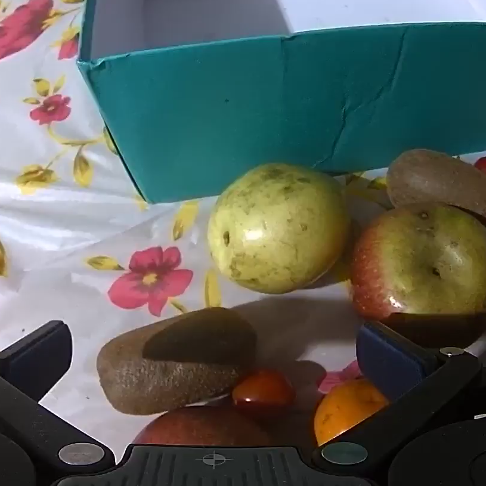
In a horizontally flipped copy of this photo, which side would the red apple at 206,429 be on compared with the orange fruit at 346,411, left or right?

right

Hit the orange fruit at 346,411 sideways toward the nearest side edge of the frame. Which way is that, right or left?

right

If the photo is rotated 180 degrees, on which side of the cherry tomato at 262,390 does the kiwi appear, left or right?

right

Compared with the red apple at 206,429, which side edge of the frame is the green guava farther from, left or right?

left

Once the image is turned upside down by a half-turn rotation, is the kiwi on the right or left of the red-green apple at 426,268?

right

